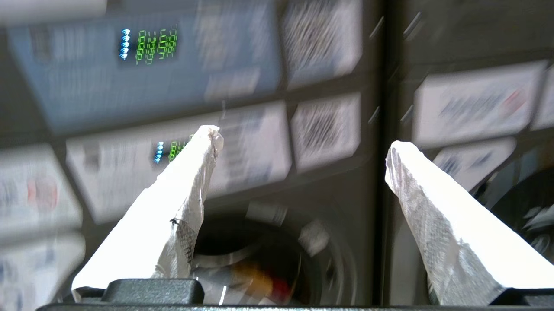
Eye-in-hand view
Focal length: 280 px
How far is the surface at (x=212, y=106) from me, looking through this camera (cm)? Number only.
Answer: 35.8
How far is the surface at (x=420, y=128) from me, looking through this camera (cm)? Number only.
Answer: 45.4
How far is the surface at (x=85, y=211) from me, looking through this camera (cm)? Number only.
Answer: 37.0
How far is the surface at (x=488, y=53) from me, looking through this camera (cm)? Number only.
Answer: 40.8
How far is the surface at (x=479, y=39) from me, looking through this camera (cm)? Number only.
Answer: 39.7
